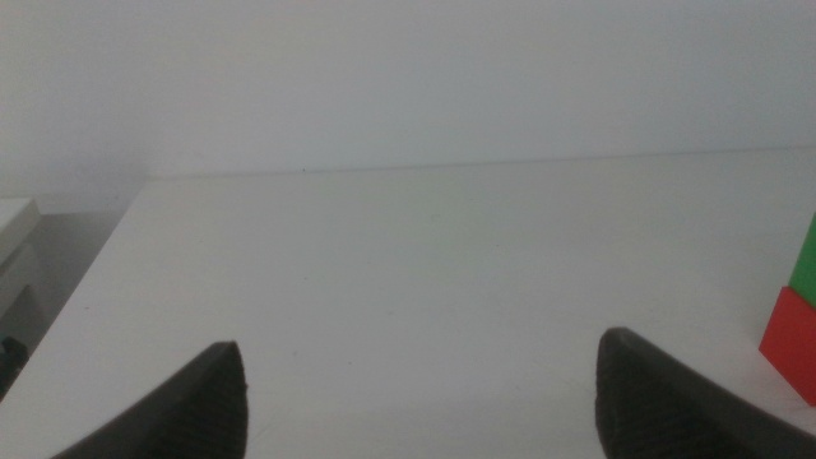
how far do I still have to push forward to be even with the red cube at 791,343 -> ~8.0 in
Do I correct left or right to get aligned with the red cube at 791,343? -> right
